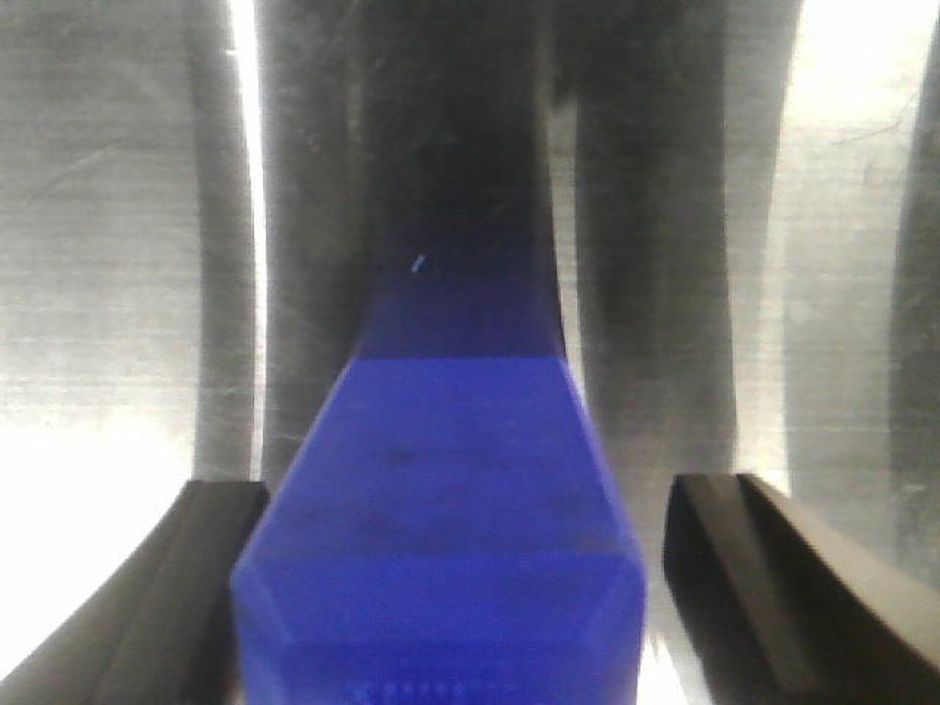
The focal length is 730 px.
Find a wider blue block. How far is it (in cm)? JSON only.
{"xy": [442, 554], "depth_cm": 7.9}
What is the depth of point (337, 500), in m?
0.090
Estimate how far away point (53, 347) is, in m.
0.142
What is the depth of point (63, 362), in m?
0.143
